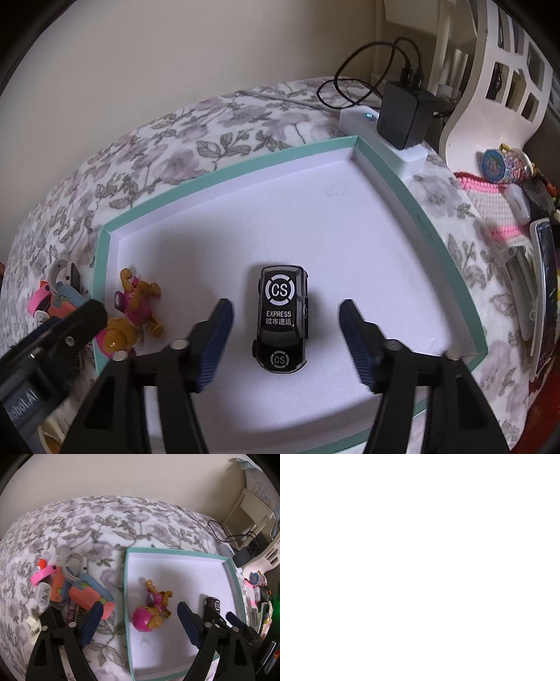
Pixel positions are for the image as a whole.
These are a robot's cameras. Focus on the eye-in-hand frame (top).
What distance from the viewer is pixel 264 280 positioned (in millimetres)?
131

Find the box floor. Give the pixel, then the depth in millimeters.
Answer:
(367, 245), 166 millimeters

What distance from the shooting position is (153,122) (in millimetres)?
334

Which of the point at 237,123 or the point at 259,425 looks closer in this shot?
the point at 259,425

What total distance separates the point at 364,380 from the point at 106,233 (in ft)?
0.840

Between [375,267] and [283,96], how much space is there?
31.5 centimetres

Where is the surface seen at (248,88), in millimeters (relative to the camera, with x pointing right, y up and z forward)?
(-72, 317, 344)

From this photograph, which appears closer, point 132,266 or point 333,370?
point 333,370

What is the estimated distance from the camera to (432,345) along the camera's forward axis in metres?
0.122

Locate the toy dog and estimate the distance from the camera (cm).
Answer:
(131,316), 12.8 cm

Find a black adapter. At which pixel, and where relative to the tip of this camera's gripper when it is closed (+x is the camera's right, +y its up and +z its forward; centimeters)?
[402,115], offset (10.9, 15.7, 2.0)

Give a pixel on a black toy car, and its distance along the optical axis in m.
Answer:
(282, 323), 0.118 m

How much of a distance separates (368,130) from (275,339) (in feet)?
0.735

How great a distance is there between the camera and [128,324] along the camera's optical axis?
0.127m

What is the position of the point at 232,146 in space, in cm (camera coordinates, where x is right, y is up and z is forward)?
(-6.5, 12.5, 24.4)

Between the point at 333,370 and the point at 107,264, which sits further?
the point at 107,264

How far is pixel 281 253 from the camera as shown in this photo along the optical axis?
169 mm

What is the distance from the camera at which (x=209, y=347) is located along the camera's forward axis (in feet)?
0.253

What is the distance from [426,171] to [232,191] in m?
0.221

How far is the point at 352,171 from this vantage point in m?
0.204

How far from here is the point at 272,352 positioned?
117 millimetres

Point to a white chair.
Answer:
[490,80]
